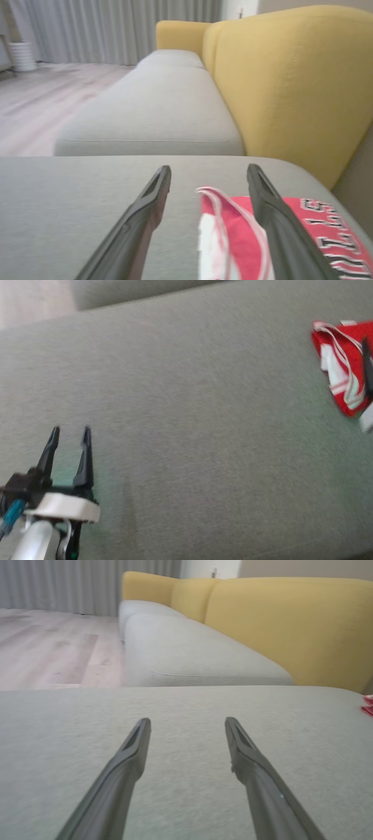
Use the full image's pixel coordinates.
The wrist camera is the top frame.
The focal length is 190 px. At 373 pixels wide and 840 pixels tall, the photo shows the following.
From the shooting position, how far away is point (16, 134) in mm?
1273

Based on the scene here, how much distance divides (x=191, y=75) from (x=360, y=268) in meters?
1.126

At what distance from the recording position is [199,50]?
99.46 inches

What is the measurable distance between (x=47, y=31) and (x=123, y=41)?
1154mm

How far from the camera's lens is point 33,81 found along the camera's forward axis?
236.0 centimetres

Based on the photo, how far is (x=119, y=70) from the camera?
3034mm

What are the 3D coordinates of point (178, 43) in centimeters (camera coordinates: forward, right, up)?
(252.1, -8.9, 121.4)

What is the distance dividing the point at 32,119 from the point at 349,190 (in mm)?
1876

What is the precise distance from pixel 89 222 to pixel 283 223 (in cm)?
25.6

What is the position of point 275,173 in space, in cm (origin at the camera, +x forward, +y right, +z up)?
(37.6, 18.2, -6.9)

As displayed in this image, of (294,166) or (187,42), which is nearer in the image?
(294,166)

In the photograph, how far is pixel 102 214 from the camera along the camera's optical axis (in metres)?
0.261

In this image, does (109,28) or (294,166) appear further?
(109,28)

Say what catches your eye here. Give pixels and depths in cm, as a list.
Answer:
- yellow backrest (298, 77): 42.0 cm

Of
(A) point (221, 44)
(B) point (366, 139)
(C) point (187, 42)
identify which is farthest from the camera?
(C) point (187, 42)

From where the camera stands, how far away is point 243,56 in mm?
699

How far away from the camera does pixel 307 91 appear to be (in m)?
0.426

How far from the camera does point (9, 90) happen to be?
6.832ft
